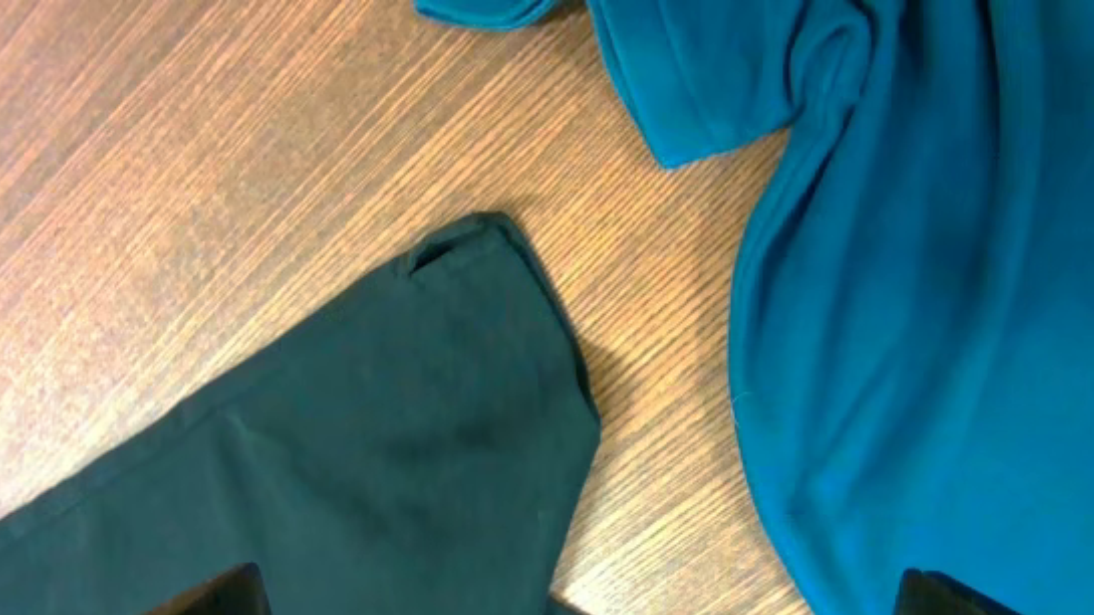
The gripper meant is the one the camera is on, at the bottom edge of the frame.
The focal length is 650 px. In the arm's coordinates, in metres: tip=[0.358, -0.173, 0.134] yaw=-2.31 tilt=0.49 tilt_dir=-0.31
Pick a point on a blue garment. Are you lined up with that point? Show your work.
Blue garment: at (988, 338)
Going straight down, the gripper lands at: (685, 461)
Offset right in the image ≈ 0.099 m
Offset up in the image ≈ 0.044 m
Image right, in the arm's axes = (cos(yaw), sin(yaw)) = (cos(-2.31), sin(-2.31)) = (-0.674, -0.739)
Image up, in the arm's axes = (-sin(yaw), cos(yaw)) = (0.739, -0.674)
Move = offset right × image right + offset up × image up = 0.099 × (-0.674, -0.739) + 0.044 × (0.739, -0.674) = (-0.034, -0.103) m
Target = tip + move = (0.358, -0.173) + (-0.034, -0.103) = (0.324, -0.276) m
Distance to move = √((-0.034)² + (-0.103)²) = 0.108 m
Lined up (within 0.02 m)? 0.108 ≥ 0.02, so no
